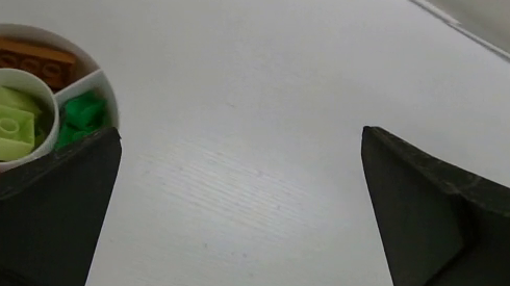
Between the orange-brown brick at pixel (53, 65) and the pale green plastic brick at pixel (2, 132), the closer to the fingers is the pale green plastic brick.
